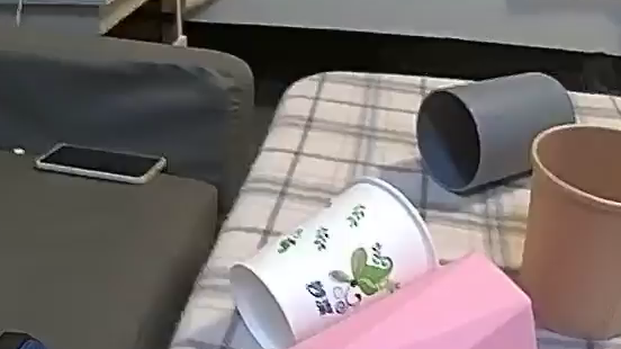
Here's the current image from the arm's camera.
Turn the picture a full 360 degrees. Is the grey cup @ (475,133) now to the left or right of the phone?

Right

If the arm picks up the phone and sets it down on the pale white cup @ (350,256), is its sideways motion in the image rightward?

Yes

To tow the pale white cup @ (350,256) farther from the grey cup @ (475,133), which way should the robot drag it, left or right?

Left

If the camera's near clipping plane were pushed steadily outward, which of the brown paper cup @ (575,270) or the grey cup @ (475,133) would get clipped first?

The brown paper cup

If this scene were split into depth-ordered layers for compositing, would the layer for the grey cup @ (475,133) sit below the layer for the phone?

No

